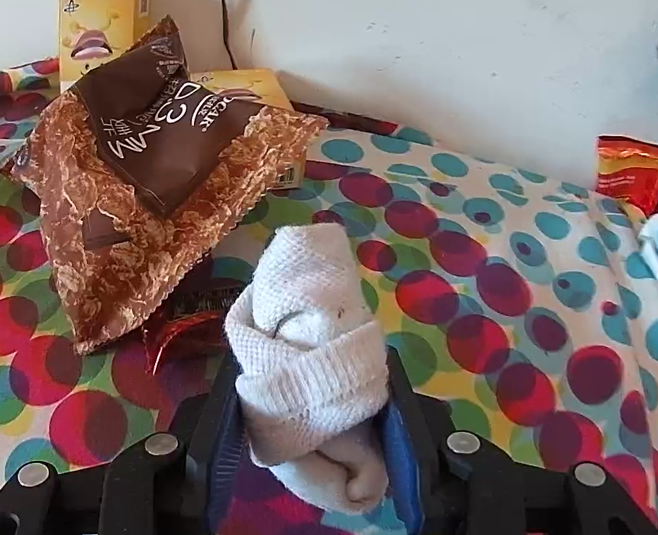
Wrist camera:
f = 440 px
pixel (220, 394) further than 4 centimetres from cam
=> yes
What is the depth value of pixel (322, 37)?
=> roughly 22.6 centimetres
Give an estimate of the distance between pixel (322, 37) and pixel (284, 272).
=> roughly 18.4 centimetres
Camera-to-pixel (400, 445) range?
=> roughly 8.2 centimetres
